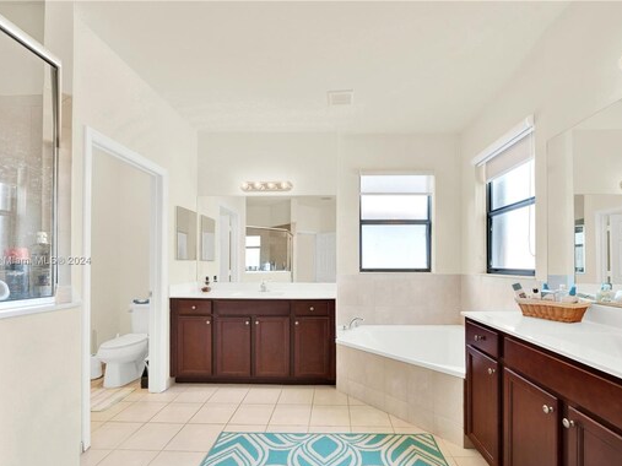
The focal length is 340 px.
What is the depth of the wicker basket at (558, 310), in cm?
176.2
